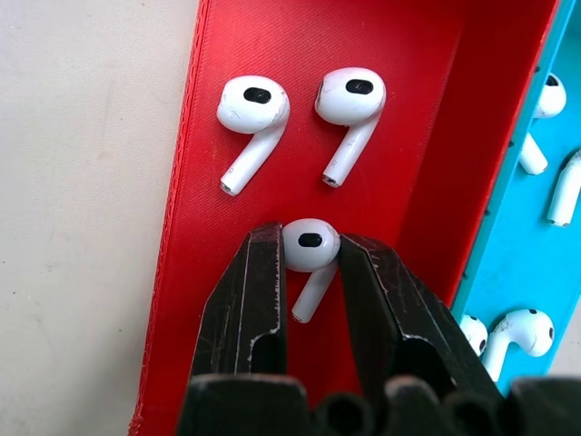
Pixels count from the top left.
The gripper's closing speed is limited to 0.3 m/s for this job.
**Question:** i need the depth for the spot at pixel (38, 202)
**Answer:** 9.6 centimetres.

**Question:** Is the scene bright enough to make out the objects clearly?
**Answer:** Yes, the scene is well lit and the objects are easy to make out.

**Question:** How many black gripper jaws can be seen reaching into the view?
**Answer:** There are two black gripper jaws.

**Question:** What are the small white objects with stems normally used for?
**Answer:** They are earbuds, normally used for listening to audio.

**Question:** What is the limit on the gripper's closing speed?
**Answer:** The gripper's closing speed is limited to 0.3 m/s.

